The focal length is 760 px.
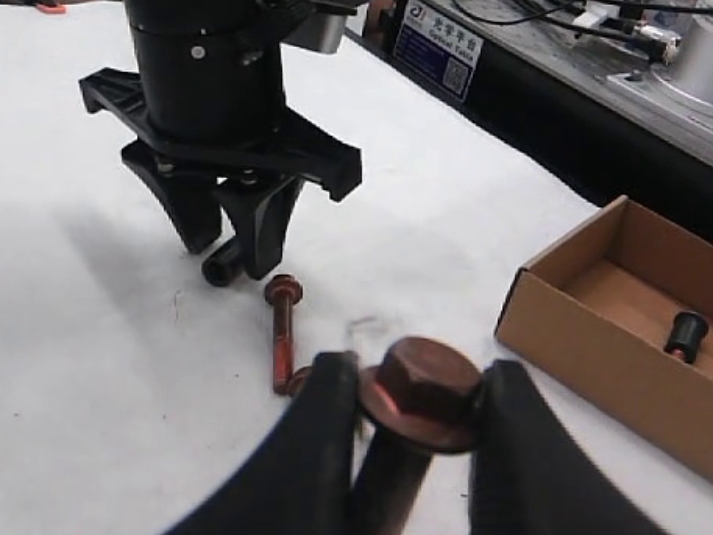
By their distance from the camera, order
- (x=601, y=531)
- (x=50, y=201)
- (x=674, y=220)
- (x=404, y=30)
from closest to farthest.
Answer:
(x=601, y=531) < (x=50, y=201) < (x=674, y=220) < (x=404, y=30)

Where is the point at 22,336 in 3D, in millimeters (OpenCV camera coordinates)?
(-149, 30, 357)

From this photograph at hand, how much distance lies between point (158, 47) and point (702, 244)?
1.139 ft

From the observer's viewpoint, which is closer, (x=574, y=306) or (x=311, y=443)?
(x=311, y=443)

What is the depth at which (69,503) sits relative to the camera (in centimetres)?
29.5

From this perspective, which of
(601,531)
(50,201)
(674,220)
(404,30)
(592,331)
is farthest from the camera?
(404,30)

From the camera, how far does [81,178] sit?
1.533 ft

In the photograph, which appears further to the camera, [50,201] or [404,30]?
[404,30]

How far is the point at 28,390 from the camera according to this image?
333 millimetres

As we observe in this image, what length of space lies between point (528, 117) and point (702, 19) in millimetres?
169

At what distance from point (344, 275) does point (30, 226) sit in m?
0.17

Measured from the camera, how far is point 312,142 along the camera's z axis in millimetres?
349

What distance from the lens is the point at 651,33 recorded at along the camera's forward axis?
2.213 feet

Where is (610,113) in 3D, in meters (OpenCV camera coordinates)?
(0.215, -0.130, 0.621)

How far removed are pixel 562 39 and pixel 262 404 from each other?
21.32 inches

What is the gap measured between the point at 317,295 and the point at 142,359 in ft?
0.34

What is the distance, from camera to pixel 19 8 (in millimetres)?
645

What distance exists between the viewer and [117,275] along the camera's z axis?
403 millimetres

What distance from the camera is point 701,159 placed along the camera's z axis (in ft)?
1.87

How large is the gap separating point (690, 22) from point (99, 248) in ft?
1.72

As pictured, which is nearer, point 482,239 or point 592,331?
point 592,331

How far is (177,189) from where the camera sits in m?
0.39

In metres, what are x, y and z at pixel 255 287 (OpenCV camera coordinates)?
(-0.055, 0.011, 0.417)
